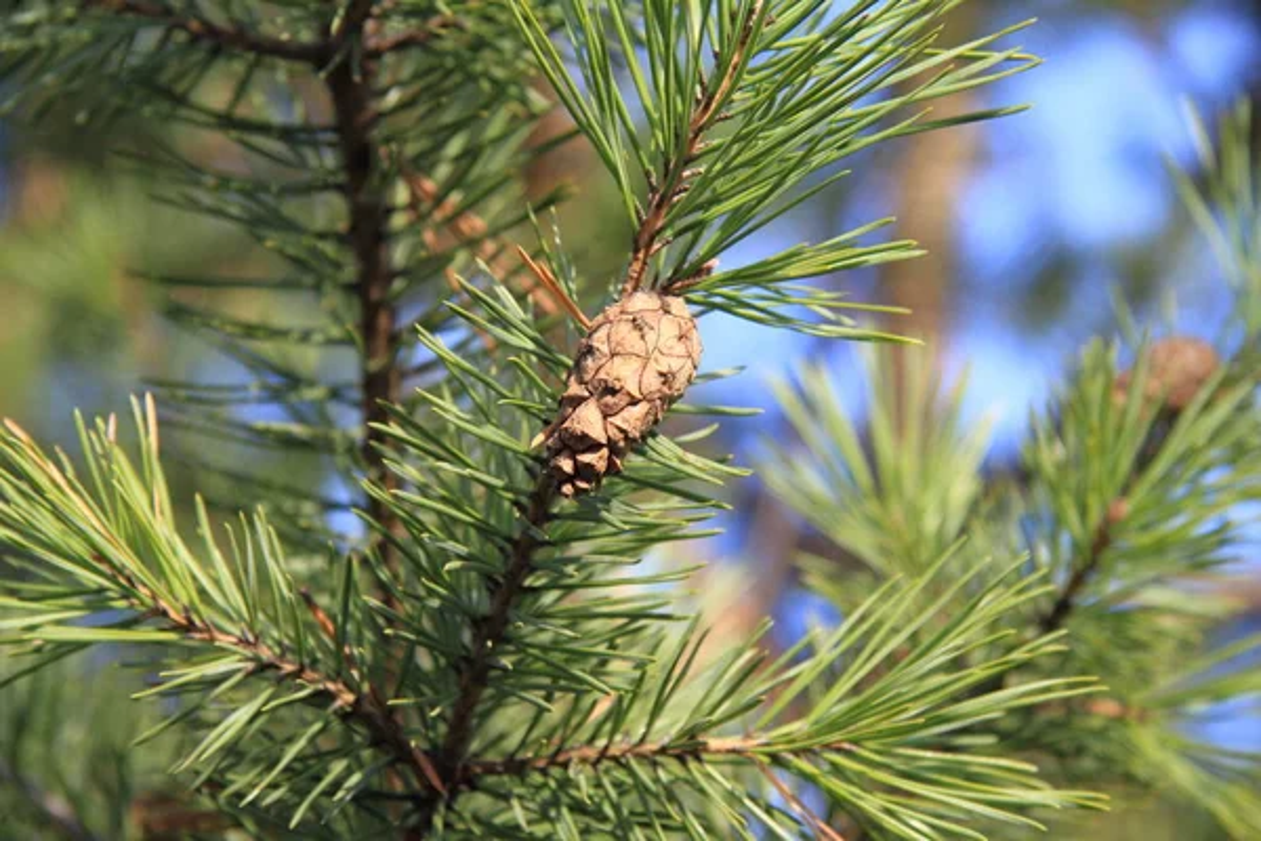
The spot at pixel (913, 32) has a depth from the camera of 40.1 cm.
Seen from the camera, the thin stem at (488, 644) lies at a depth of 43.9 cm.
Taking depth into account, the thin stem at (488, 644) and the pine twig at (631, 753) are 4.2 cm apart.
Measured point to point, the spot at pixel (677, 226) and the pine cone at (621, 387) are 4.3 cm apart.
Between the pine twig at (631, 753) and the pine cone at (621, 387), the one lying at greater depth is the pine twig.
